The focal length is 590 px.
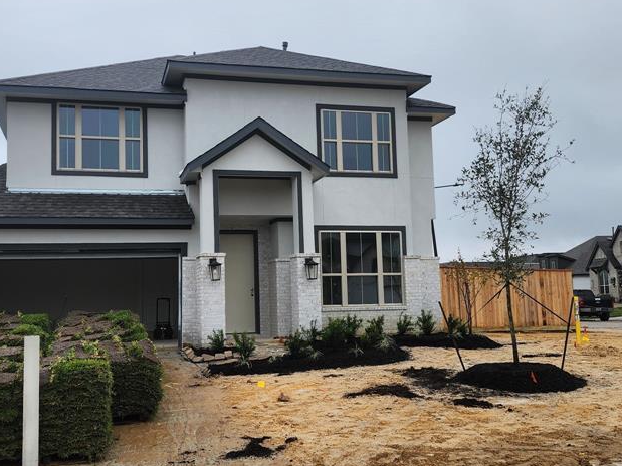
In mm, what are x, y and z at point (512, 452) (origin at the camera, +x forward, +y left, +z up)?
(5898, -1980, -2159)

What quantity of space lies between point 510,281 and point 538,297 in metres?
10.9

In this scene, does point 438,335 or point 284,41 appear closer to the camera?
point 438,335

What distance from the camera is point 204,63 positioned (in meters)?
14.6

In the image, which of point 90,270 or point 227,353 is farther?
point 90,270

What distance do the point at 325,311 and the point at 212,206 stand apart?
13.2 feet

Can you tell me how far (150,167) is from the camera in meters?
15.1

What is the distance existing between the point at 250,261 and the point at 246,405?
25.9 ft

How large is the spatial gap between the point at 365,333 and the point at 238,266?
4333 millimetres

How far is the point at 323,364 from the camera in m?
11.3

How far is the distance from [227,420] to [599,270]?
46.9 meters

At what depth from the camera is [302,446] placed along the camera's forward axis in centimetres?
625

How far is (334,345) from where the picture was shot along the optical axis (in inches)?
505

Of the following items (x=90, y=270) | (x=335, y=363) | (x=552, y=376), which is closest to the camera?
(x=552, y=376)

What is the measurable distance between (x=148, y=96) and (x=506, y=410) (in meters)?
11.2

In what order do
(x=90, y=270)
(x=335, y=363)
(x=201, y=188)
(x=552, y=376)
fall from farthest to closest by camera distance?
1. (x=90, y=270)
2. (x=201, y=188)
3. (x=335, y=363)
4. (x=552, y=376)

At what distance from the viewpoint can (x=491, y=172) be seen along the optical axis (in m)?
10.2

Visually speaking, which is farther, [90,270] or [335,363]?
[90,270]

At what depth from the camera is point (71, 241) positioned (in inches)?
532

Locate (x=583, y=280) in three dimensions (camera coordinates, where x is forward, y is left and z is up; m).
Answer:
(51.35, -23.20, -4.06)

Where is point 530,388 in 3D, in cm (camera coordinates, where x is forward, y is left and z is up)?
(892, -325, -231)

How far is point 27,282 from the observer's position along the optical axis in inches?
700

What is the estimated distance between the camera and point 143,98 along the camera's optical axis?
14726 millimetres
